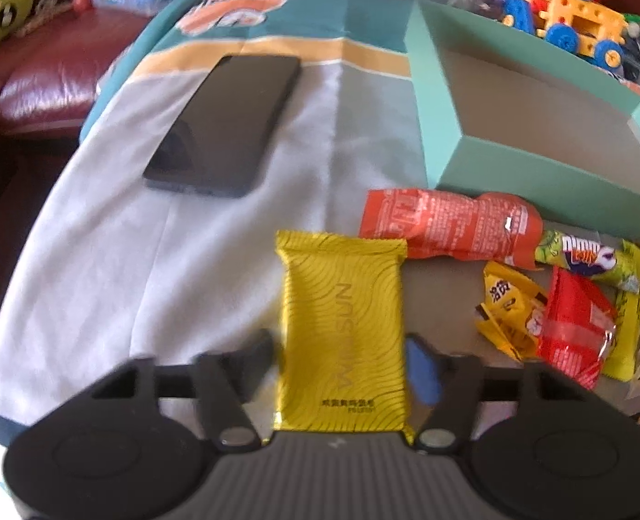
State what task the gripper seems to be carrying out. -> It seems to be picking up a yellow packet from a cloth-covered surface, perhaps to put it in the open box.
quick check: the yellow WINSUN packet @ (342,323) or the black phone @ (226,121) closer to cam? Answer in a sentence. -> Pretty sure it's the yellow WINSUN packet.
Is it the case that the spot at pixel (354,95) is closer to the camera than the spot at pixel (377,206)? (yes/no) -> no
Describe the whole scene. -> A black gripper reaches over a cloth-covered surface, with a yellow packet between its jaws. A dark phone lies at the upper left, and several colorful snack packets are grouped on the right beside an open teal box. A toy with blue wheels is visible in the top right corner, and a dark red, shiny seat is at the top left.
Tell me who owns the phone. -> I can't tell who owns the phone from this photo.
